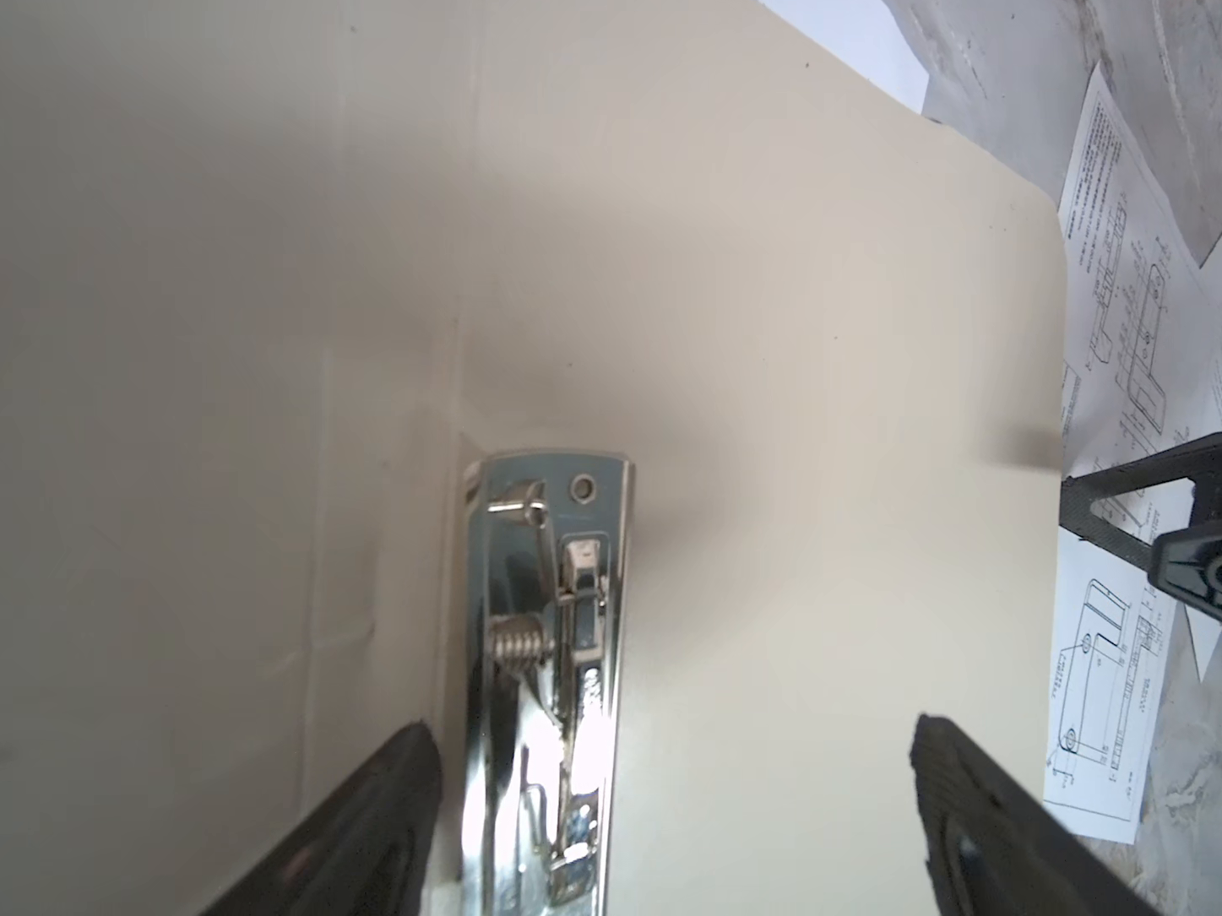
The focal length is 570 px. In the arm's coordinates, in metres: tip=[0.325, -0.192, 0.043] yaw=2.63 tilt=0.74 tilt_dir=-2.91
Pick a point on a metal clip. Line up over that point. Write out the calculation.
Metal clip: at (551, 647)
Going straight down, the gripper lands at: (598, 701)
Gap right in the picture ≈ -0.010 m
Gap up in the picture ≈ 0.012 m
Picture right, in the arm's axes = (cos(yaw), sin(yaw)) = (cos(2.63), sin(2.63)) = (-0.872, 0.490)
Picture up, in the arm's axes = (-sin(yaw), cos(yaw)) = (-0.490, -0.872)
Move = gap right × picture right + gap up × picture up = -0.010 × (-0.872, 0.490) + 0.012 × (-0.490, -0.872) = (0.003, -0.015) m
Goal = tip + move = (0.325, -0.192) + (0.003, -0.015) = (0.328, -0.207) m
Distance to move = √(0.003² + (-0.015)²) = 0.015 m
Already lined up (within 0.02 m)? 0.015 < 0.02, so yes
